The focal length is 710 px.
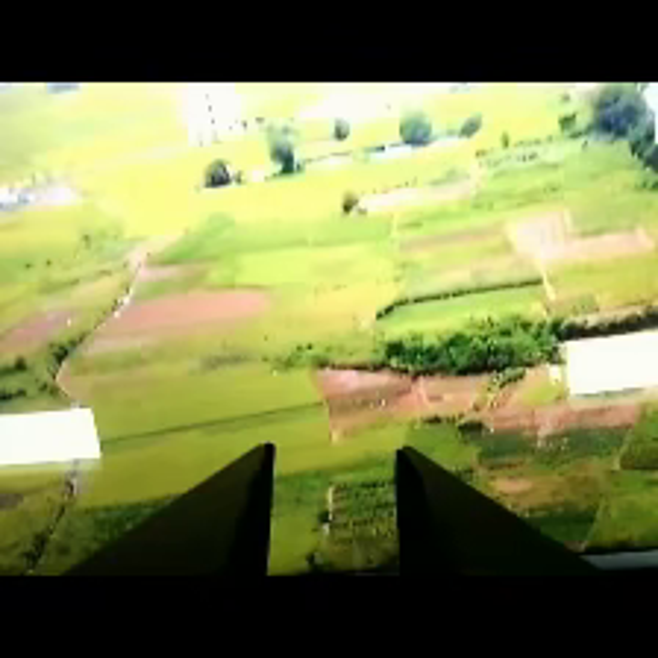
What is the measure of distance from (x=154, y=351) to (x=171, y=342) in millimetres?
12

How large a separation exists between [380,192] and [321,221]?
0.115 feet

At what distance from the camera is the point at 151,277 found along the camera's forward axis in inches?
15.79

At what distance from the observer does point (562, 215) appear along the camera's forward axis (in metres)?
0.369

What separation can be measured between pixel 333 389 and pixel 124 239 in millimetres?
146

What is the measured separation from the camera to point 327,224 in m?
0.382

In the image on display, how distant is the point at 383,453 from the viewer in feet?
1.368

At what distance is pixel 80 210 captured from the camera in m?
0.395

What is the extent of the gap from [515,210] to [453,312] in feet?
0.208

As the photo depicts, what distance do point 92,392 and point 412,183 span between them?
22.5 centimetres

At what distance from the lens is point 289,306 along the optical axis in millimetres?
397

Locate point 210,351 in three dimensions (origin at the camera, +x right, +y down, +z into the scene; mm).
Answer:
(-61, 4, 410)

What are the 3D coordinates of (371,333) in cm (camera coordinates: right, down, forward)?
(3.2, -0.6, 39.7)

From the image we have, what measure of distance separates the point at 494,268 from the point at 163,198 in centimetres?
18.5

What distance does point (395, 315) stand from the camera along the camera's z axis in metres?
0.392

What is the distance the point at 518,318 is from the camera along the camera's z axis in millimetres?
386

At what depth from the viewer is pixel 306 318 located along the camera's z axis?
1.306 ft

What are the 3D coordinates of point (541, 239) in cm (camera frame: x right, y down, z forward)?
(12.0, -5.6, 37.3)
